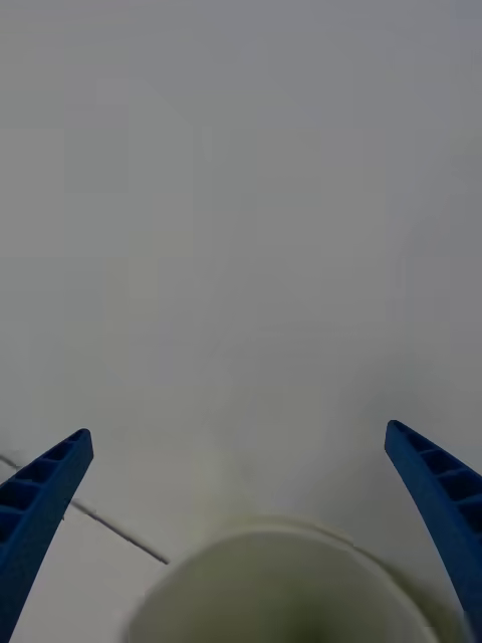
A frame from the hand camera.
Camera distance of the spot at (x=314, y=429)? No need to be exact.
Around 242 mm.
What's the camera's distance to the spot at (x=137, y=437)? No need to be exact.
Around 364 mm.
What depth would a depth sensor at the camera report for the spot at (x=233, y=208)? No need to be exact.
Around 209 mm.
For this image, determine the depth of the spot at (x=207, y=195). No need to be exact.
Around 214 mm.
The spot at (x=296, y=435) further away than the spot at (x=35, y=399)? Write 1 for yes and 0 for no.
0
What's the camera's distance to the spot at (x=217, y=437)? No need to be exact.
Around 297 mm.
